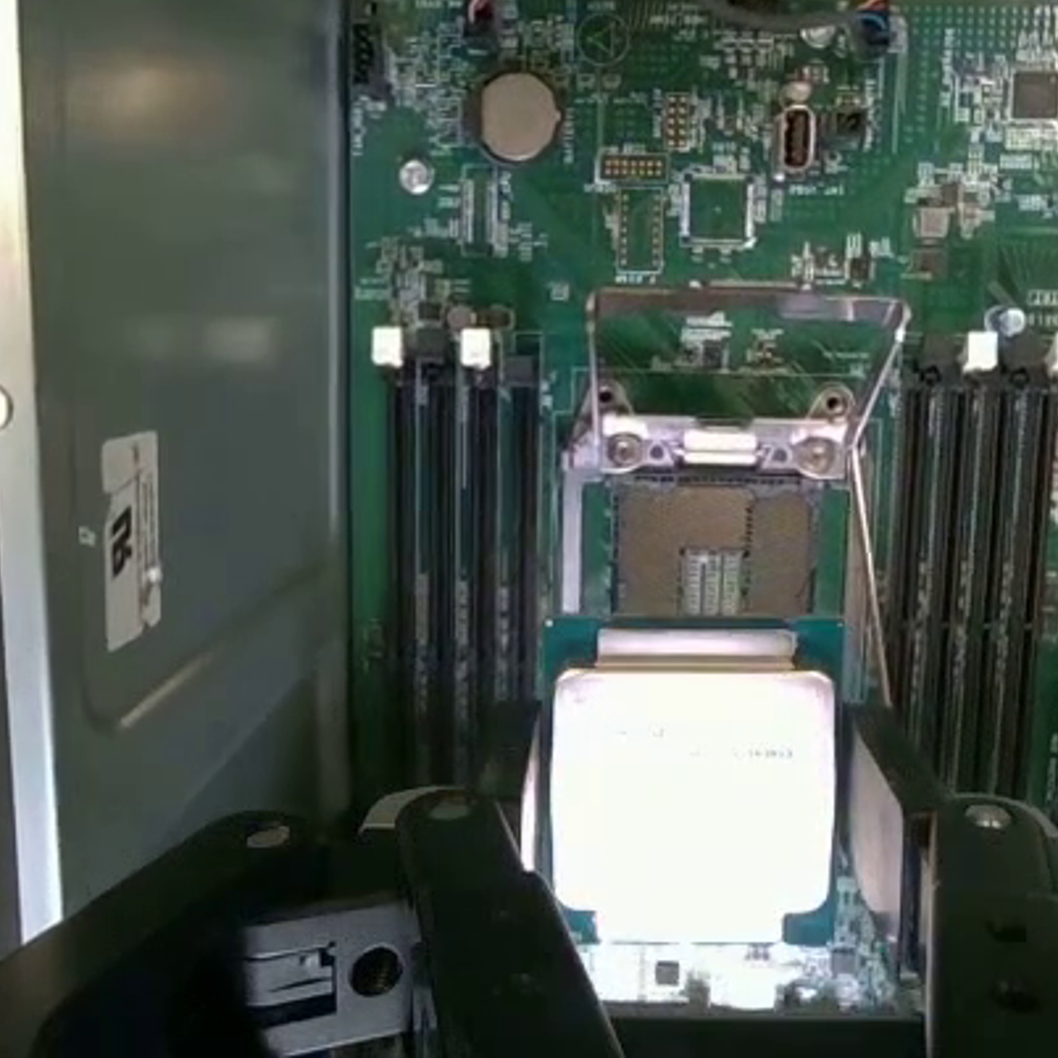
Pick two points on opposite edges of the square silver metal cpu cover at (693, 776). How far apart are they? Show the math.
Physical size ~ 3.7 cm
Edge pixels: (693, 664), (693, 940)
Apparent size = 940 - 664 = 276 px
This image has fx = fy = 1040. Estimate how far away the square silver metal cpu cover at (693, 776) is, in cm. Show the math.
Depth = focal length * physical size / apparent size = 1040 * 3.7 / 276 = 13.9 cm
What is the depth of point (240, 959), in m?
0.091
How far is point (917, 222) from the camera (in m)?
0.245
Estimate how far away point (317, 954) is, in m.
0.095
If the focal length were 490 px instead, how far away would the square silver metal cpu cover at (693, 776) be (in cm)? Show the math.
Depth = focal length * physical size / apparent size = 490 * 3.7 / 276 = 6.6 cm
